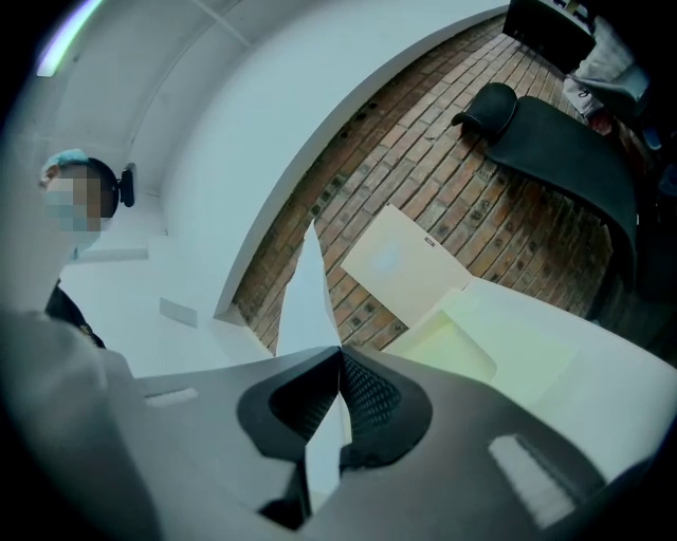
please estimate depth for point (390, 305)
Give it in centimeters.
47.2 centimeters
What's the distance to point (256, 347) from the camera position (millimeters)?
757 millimeters
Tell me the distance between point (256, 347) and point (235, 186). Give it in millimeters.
803 millimeters
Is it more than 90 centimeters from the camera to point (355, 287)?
no
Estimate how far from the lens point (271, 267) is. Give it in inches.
28.1 inches
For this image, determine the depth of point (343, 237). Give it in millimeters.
585 millimeters
